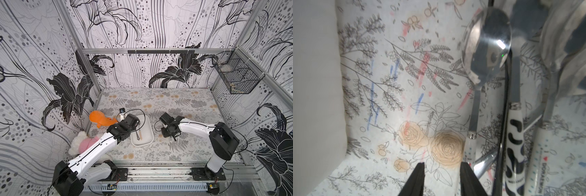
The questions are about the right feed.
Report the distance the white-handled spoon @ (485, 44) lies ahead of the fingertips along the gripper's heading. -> About 1.0 inches.
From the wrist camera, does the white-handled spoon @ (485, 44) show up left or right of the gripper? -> Right.
